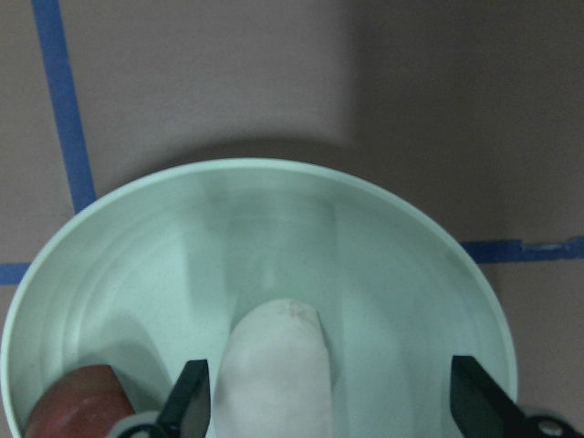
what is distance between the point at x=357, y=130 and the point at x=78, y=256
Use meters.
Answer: approximately 0.111 m
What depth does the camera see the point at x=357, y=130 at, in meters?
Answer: approximately 0.156 m
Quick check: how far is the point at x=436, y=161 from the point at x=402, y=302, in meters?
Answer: approximately 0.056 m
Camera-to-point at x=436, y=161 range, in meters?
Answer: approximately 0.159 m
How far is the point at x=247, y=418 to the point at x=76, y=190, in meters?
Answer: approximately 0.115 m
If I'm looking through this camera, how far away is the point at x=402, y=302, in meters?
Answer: approximately 0.168 m
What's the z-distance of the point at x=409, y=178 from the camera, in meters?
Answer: approximately 0.161 m
